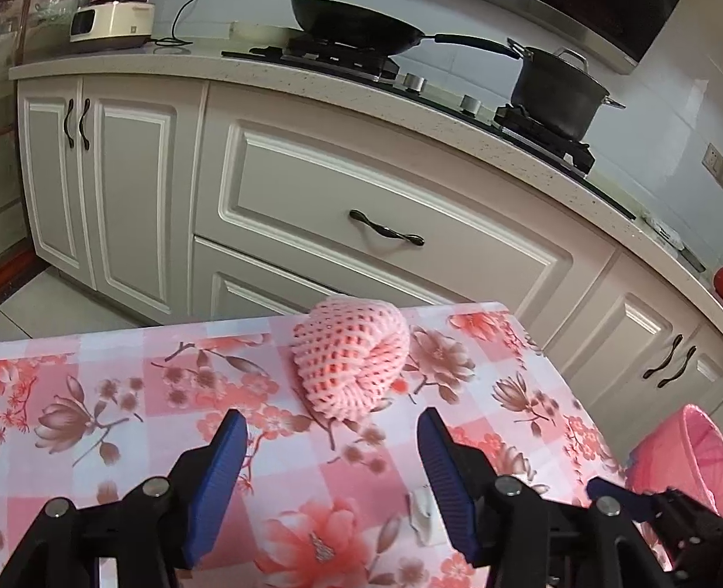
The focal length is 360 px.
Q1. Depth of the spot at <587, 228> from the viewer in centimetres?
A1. 48.1 centimetres

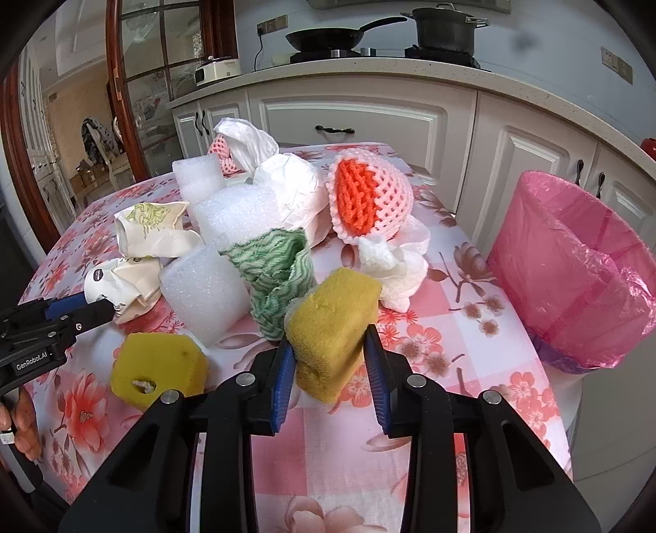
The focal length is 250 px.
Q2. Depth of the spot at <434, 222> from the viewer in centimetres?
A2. 25.9 centimetres

